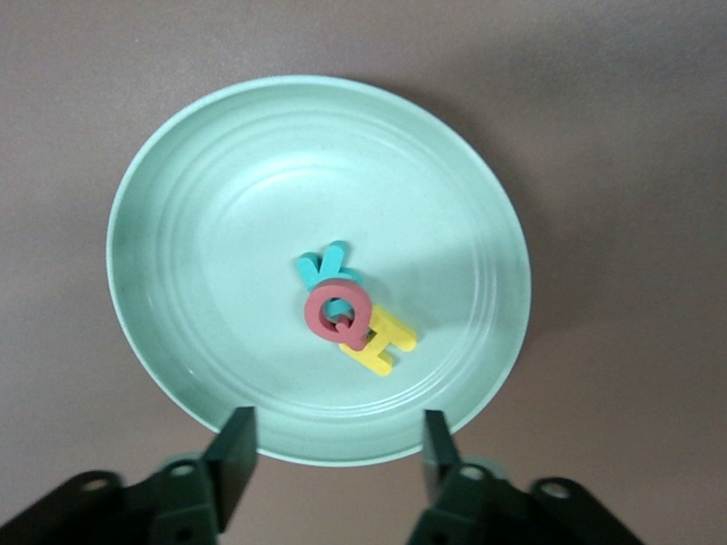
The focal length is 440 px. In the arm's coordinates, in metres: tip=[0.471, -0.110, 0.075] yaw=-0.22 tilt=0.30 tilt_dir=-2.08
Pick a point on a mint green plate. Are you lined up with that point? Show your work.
Mint green plate: pixel (274, 169)
Spot straight below the gripper: (357, 352)
Gap right in the image ~ -0.039 m
Gap up in the image ~ 0.091 m
Image right, in the arm's axes = (cos(yaw), sin(yaw)) = (cos(-0.22), sin(-0.22)) = (0.976, -0.218)
Image up, in the arm's axes = (-sin(yaw), cos(yaw)) = (0.218, 0.976)
Move = gap right * image right + gap up * image up = -0.039 * (0.976, -0.218) + 0.091 * (0.218, 0.976) = (-0.018, 0.097) m
Goal = tip + move = (0.471, -0.110) + (-0.018, 0.097) = (0.453, -0.013) m
Distance to move = sqrt((-0.018)**2 + 0.097**2) = 0.099 m
Lined up (within 0.02 m)? 0.099 >= 0.02, so no
